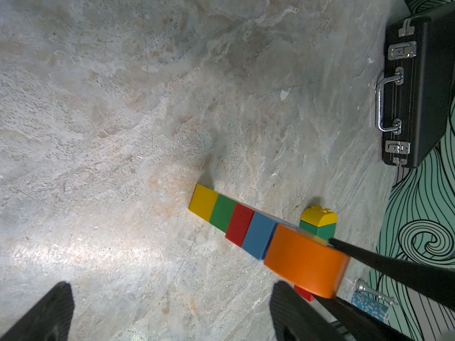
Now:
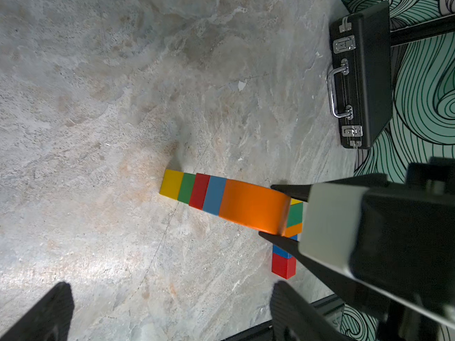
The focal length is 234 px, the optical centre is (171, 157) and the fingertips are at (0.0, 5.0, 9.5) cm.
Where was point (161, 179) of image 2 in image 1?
[191, 193]
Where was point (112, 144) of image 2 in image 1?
[144, 157]
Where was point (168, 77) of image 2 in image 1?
[208, 86]
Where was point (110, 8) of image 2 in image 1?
[154, 8]
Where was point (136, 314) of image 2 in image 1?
[155, 329]
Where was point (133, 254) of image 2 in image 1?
[156, 270]
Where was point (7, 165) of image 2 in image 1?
[37, 178]
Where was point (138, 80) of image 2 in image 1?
[176, 89]
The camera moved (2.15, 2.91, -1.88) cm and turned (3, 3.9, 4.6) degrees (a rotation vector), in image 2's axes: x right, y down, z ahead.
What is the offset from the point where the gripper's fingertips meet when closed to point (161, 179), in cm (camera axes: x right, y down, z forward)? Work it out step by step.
In image 1: (191, 193)
Lens distortion: small
Without the rotation = (191, 193) rotated by (-3, -3.9, -4.6) degrees = (178, 204)
Disparity in y = 204 - 179 = 25 px
Pixels from centre = 204 - 157 = 47 px
Depth = (focal length × move down - pixels from centre × move ahead) / disparity = (234 × 2.91 - 47 × (-1.88)) / 25 = (680.94 - (-88.36)) / 25 = 769.3 / 25 = 30.8 cm
Right of the camera ≈ -1.3 cm
Down from the camera ≈ 2.6 cm
From the fingertips = (right, down, depth) - fingertips = (-1.3, 2.6, 30.8) - (0.0, 5.0, 9.5) = (-1.3, -2.4, 21.3) cm
Is that point where the fingertips would close? no
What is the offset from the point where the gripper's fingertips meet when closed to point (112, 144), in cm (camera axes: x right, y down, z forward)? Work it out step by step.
In image 1: (144, 157)
Lens distortion: small
Without the rotation = (144, 157) rotated by (-3, -3.9, -4.6) degrees = (128, 172)
Disparity in y = 172 - 144 = 28 px
Pixels from centre = 172 - 157 = 15 px
Depth = (focal length × move down - pixels from centre × move ahead) / disparity = (234 × 2.91 - 15 × (-1.88)) / 28 = (680.94 - (-28.2)) / 28 = 709.14 / 28 = 25.3 cm
Right of the camera = (x - centre x) × depth / focal length = (112 - 171) × 25.3 / 234 = -6.4 cm
Down from the camera = (y - centre y) × depth / focal length = (144 - 157) × 25.3 / 234 = -1.4 cm
From the fingertips = (right, down, depth) - fingertips = (-6.4, -1.4, 25.3) - (0.0, 5.0, 9.5) = (-6.4, -6.4, 15.8) cm
Is that point where the fingertips would close? no
